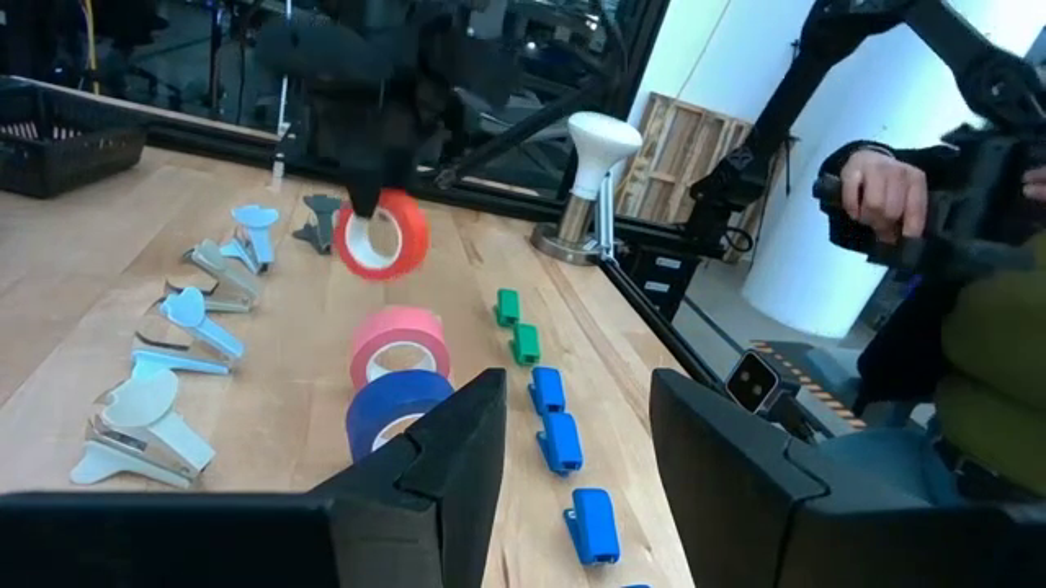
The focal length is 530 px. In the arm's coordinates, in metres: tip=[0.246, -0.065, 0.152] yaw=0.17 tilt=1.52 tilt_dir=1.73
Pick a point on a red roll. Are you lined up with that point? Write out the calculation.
Red roll: pixel (384, 237)
Where the gripper would land if lowered vertically: below the picture
Error right in the picture ≈ -0.098 m
Error up in the picture ≈ 0.287 m
Picture right, in the arm's axes = (cos(yaw), sin(yaw)) = (cos(0.17), sin(0.17)) = (0.986, 0.169)
Picture up, in the arm's axes = (-sin(yaw), cos(yaw)) = (-0.169, 0.986)
Move = error right × picture right + error up × picture up = -0.098 × (0.986, 0.169) + 0.287 × (-0.169, 0.986) = (-0.145, 0.266) m
Target = tip + move = (0.246, -0.065) + (-0.145, 0.266) = (0.101, 0.201) m
Distance to move = √((-0.145)² + 0.266²) = 0.303 m
Lined up (within 0.02 m)? 0.303 ≥ 0.02, so no
